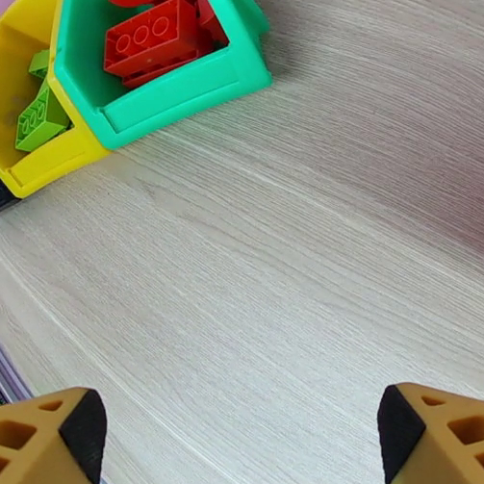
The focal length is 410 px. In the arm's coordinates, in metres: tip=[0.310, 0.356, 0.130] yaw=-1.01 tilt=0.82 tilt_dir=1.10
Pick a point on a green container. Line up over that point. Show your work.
Green container: at (120, 115)
Where the gripper would land: (354, 346)
Offset right in the image ≈ -0.125 m
Offset up in the image ≈ 0.136 m
Image right, in the arm's axes = (cos(yaw), sin(yaw)) = (cos(-1.01), sin(-1.01)) = (0.532, -0.847)
Image up, in the arm's axes = (-sin(yaw), cos(yaw)) = (0.847, 0.532)
Move = offset right × image right + offset up × image up = -0.125 × (0.532, -0.847) + 0.136 × (0.847, 0.532) = (0.049, 0.178) m
New position = tip + move = (0.310, 0.356) + (0.049, 0.178) = (0.359, 0.534) m
Distance to move = √(0.049² + 0.178²) = 0.185 m
Lined up already (within 0.02 m)? 0.185 ≥ 0.02, so no
